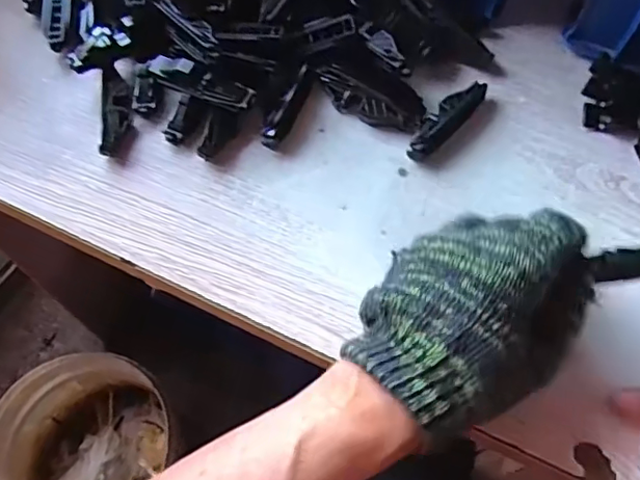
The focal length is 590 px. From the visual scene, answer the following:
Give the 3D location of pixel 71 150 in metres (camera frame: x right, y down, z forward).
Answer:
(-0.173, -0.062, 0.411)

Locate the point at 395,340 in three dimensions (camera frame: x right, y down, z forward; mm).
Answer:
(38, 50, 297)

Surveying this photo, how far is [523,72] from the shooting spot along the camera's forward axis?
445 millimetres

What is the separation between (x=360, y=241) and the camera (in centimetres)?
38.2

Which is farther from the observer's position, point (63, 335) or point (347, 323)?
point (63, 335)

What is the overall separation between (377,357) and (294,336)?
3.10 inches

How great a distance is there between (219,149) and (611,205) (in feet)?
0.88

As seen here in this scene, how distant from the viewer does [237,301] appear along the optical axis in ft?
1.19

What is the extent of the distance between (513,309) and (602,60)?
253 mm

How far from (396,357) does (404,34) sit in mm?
250

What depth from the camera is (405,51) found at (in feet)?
1.41

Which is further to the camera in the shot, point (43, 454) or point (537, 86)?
point (43, 454)

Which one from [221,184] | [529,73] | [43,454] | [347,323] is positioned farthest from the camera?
[43,454]

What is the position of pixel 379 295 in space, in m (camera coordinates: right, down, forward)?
(0.031, 0.029, 0.311)

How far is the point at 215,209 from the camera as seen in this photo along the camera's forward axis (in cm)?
39.3

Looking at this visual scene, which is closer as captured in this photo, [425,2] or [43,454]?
[425,2]

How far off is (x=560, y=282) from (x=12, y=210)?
34.3 centimetres

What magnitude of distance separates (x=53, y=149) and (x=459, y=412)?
1.047 ft

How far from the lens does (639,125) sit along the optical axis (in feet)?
1.36

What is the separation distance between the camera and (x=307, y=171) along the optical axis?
403 mm

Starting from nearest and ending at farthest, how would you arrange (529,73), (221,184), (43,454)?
(221,184) < (529,73) < (43,454)

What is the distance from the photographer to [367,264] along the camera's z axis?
374mm

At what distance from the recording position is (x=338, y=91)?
0.42 meters
